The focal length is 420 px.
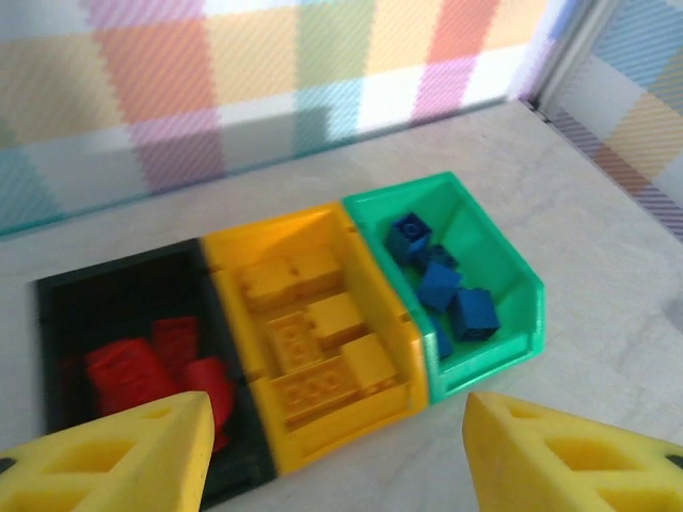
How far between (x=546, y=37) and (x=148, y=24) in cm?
53.1

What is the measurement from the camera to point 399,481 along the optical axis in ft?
1.040

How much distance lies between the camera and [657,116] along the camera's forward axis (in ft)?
1.809

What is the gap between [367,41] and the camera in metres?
0.450

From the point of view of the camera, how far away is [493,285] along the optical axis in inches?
15.10

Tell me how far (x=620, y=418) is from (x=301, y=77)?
0.448m

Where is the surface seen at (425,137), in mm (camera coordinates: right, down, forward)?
(120, -161, 560)

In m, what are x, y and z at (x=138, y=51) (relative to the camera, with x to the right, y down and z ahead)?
(-0.166, -0.174, 0.351)

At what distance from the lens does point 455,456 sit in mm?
332

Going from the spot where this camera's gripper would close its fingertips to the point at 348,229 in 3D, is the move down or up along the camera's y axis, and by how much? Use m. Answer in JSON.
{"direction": "up", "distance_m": 0.058}

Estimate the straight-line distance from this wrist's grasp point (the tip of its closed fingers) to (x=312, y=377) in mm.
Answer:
247

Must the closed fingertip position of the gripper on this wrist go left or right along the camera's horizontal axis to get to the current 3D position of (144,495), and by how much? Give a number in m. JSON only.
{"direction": "left", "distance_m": 0.030}

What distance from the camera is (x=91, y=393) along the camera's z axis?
1.001ft

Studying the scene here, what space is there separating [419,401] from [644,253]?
358mm

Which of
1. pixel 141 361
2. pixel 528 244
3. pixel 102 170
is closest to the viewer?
pixel 141 361

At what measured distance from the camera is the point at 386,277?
330mm

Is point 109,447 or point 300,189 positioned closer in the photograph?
point 109,447

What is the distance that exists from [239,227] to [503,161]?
0.377m

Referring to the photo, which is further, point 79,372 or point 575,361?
point 575,361

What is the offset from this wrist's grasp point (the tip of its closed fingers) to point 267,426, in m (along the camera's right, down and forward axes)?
(-0.045, 0.074, 0.177)

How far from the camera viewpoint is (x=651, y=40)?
1.744ft

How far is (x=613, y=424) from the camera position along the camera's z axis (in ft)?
1.186

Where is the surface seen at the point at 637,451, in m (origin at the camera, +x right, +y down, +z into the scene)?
(0.047, 0.030, 0.064)

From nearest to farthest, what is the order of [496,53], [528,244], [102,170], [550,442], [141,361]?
[550,442] → [141,361] → [102,170] → [528,244] → [496,53]

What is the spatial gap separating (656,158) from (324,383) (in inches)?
22.06

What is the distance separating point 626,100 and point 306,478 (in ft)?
2.081

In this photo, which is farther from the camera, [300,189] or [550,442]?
[300,189]
